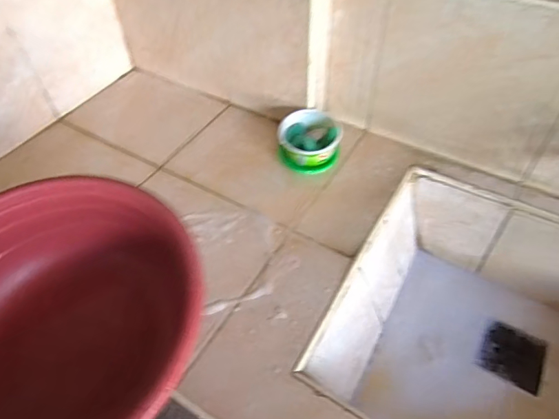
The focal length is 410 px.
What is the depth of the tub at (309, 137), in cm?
78.4
